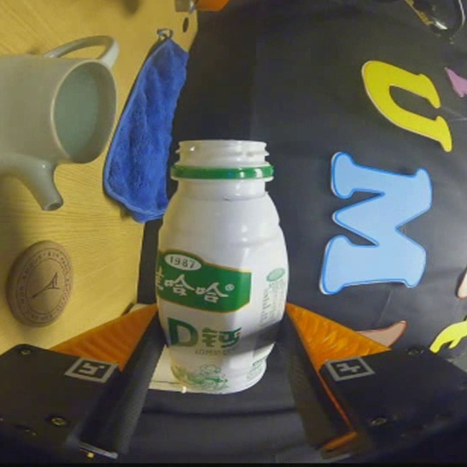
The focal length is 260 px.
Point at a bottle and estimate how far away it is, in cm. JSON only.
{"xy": [221, 271], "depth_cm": 9.2}
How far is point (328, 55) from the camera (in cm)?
43.8
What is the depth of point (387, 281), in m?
0.490
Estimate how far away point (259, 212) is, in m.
0.097
